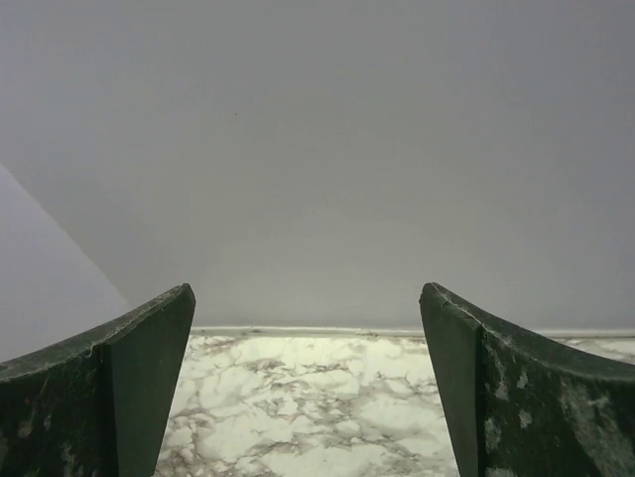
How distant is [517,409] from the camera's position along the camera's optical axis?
0.248 ft

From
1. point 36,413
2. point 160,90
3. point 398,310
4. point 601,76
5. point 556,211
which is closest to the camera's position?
point 36,413

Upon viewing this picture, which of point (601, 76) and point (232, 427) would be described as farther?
point (232, 427)

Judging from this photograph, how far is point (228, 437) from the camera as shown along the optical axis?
73.3 cm

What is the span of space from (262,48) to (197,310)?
2.226 feet

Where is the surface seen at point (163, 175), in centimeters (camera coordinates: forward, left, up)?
(72.7, 29.5, 12.3)

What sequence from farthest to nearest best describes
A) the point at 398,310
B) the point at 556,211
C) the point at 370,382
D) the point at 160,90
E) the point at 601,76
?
the point at 398,310 > the point at 370,382 > the point at 160,90 > the point at 556,211 > the point at 601,76

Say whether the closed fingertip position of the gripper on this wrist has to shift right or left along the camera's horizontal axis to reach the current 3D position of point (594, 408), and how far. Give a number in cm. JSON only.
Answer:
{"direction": "right", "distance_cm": 4.4}

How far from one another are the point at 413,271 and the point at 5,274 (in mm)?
828

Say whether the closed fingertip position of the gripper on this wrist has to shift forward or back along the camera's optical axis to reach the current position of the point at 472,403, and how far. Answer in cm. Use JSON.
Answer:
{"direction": "back", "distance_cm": 5.1}

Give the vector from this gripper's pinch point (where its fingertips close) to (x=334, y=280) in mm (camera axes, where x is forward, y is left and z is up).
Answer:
(633, -34, -59)

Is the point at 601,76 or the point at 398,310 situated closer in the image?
the point at 601,76

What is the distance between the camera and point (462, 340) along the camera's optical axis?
104mm

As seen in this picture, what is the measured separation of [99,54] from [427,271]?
646 millimetres

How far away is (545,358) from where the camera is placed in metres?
0.076

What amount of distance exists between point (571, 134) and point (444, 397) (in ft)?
1.647

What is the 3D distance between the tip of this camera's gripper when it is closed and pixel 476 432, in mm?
75

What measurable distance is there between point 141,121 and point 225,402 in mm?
567

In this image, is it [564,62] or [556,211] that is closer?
[564,62]

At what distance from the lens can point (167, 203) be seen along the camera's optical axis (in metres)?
0.771

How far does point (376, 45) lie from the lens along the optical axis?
0.485 m

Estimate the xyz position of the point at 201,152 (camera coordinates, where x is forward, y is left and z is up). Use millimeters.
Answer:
(667, 204, 152)

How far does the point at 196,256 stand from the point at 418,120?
1.816ft

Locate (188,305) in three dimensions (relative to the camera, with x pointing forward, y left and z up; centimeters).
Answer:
(14.4, 4.9, -2.4)

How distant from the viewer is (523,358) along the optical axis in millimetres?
75

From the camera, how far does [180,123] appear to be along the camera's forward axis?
640 millimetres

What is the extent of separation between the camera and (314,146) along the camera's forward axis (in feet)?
1.975
